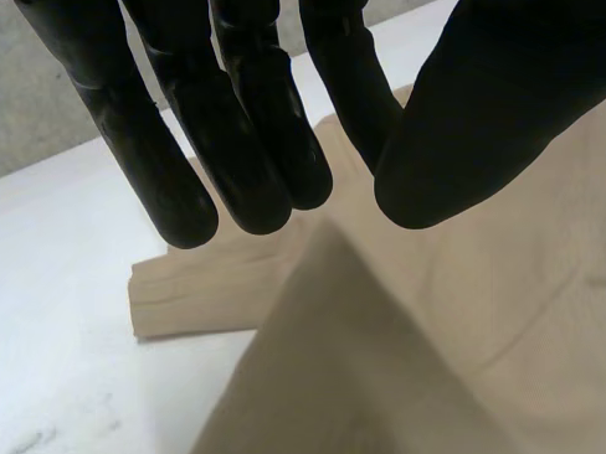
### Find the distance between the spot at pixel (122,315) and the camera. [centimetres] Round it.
35 cm

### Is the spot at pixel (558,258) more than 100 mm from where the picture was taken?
Yep

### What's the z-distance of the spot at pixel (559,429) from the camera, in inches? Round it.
8 in

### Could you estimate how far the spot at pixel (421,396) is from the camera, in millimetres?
223 mm

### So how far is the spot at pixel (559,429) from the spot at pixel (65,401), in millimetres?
268 mm

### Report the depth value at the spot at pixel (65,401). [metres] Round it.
0.29 m

